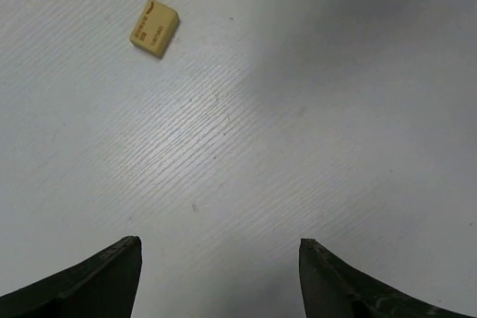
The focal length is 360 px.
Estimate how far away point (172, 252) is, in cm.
26.8
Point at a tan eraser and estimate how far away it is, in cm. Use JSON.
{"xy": [152, 33], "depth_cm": 24.9}
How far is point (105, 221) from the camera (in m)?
0.269
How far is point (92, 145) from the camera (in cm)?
26.6
